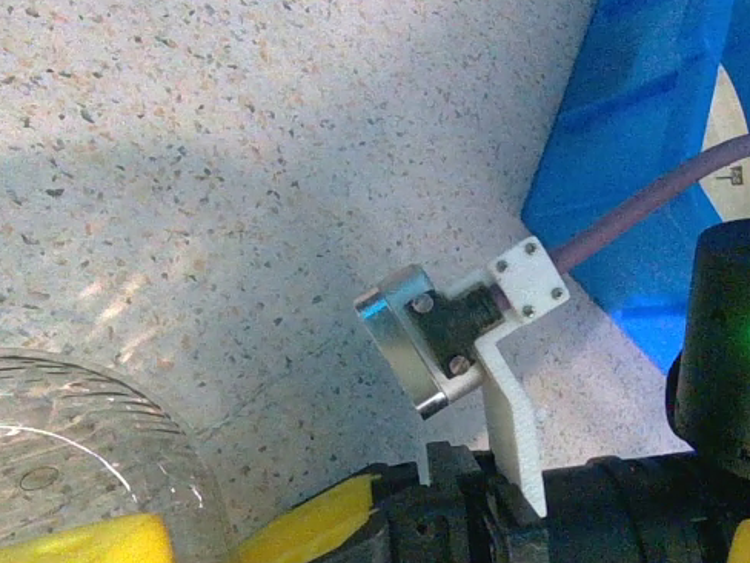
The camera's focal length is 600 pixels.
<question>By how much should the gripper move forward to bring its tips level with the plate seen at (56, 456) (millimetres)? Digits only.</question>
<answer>63</answer>
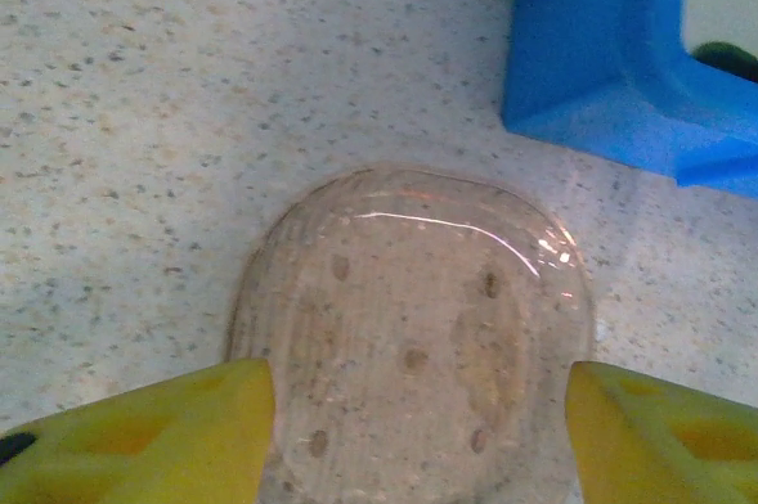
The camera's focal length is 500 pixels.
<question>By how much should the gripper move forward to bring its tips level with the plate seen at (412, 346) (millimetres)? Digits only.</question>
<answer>82</answer>
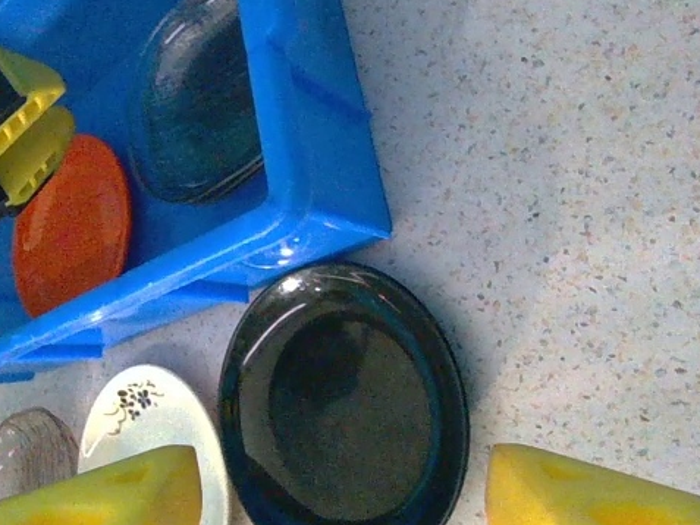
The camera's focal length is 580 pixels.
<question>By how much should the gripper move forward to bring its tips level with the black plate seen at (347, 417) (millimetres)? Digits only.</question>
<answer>156</answer>
